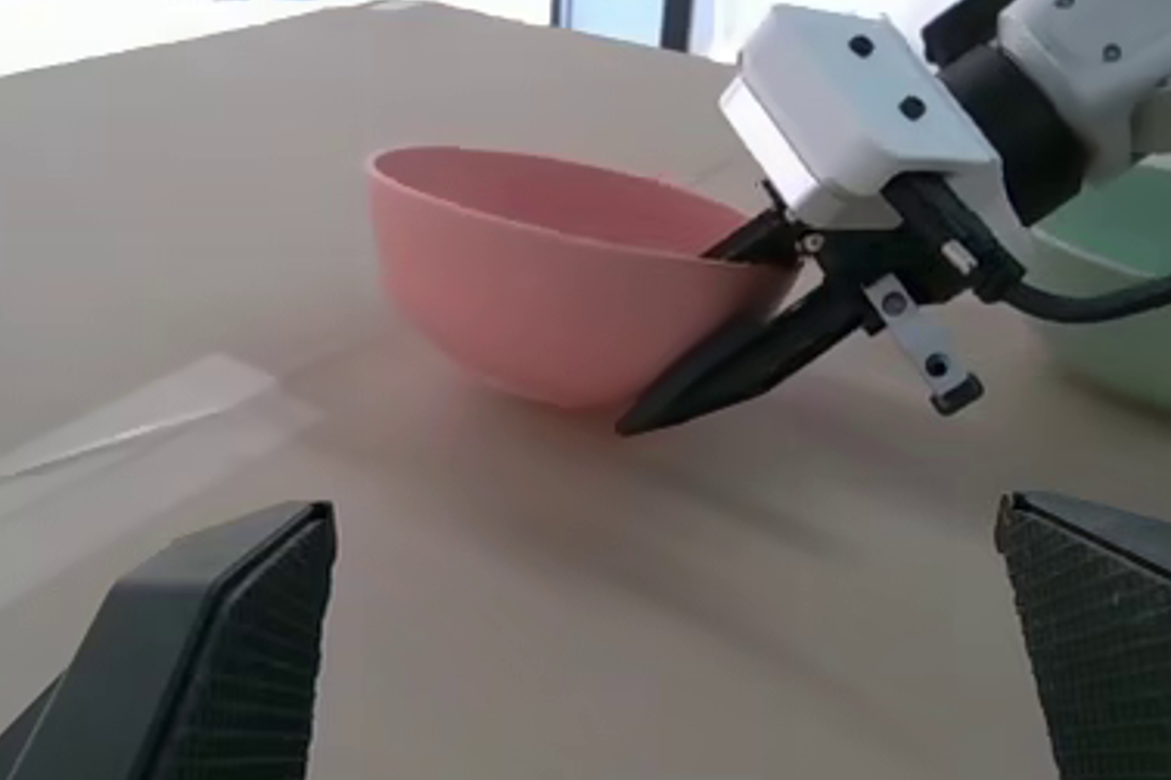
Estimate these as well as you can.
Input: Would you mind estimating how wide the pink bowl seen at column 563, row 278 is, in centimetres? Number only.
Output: 10.2
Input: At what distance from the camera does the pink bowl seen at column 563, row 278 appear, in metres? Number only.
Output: 0.324
